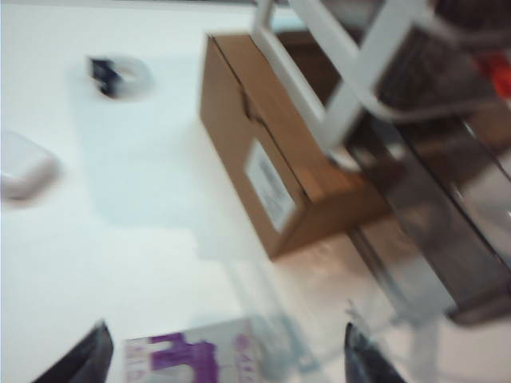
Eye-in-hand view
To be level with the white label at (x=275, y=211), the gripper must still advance 15.3 centimeters.
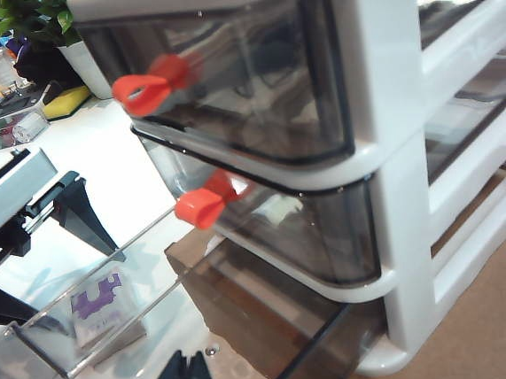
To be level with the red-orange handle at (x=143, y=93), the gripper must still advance 6.5 centimeters.
